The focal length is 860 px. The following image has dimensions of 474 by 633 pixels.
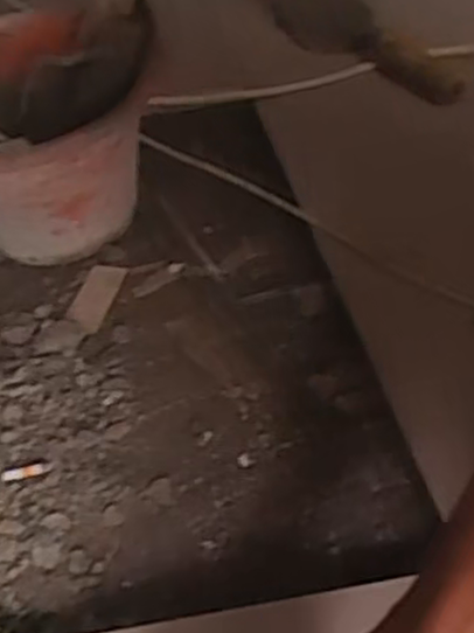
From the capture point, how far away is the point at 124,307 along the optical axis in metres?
0.761

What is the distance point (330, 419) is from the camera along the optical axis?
0.670 metres

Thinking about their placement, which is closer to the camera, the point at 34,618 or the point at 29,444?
the point at 34,618

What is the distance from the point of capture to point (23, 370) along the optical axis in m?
0.706

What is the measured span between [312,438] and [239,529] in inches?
3.77

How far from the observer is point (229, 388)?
0.692m

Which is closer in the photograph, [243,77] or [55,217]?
[55,217]

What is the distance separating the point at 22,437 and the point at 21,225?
0.211m

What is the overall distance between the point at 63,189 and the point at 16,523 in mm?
287

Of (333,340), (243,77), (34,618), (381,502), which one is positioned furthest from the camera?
(243,77)

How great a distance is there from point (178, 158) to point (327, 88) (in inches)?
7.74

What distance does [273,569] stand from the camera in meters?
0.593

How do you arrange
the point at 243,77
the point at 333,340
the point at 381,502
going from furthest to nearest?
the point at 243,77, the point at 333,340, the point at 381,502

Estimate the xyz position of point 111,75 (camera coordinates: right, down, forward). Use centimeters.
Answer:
(-12.2, -23.3, 82.8)

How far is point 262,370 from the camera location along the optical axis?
2.312 ft

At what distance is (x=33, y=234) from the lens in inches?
30.71

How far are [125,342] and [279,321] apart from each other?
13.5 cm

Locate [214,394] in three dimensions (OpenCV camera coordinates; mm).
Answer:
(-19, 63, 689)

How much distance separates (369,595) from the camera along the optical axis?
531mm

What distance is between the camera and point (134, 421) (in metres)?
0.671

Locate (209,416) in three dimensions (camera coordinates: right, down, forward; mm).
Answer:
(-22, 79, 672)

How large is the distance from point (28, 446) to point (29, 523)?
71 mm

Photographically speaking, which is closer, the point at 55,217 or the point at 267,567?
the point at 267,567
